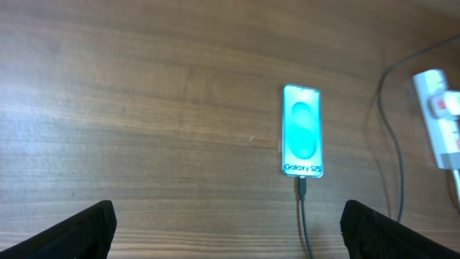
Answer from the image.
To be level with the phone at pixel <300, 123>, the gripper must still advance 10.7 inches.
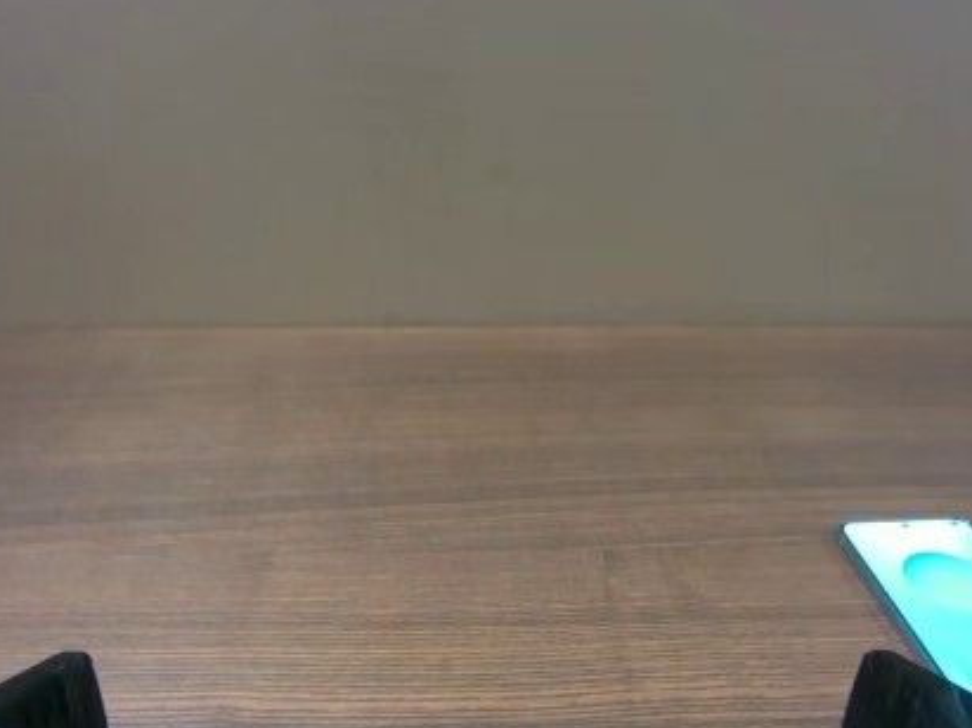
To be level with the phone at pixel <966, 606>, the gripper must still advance 8.0 inches.
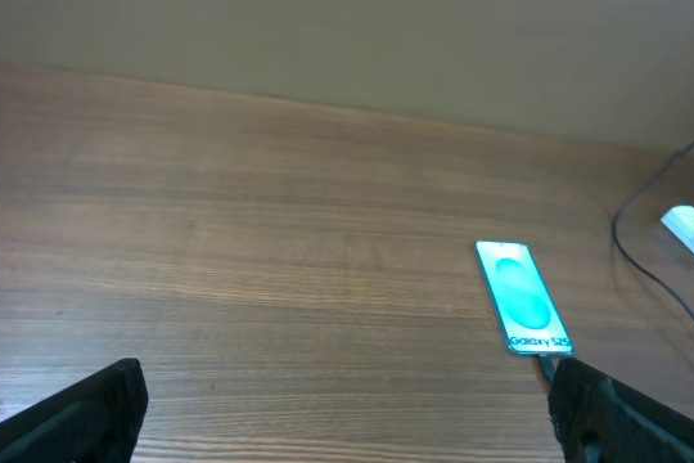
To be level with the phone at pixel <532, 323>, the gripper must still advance 10.7 inches.
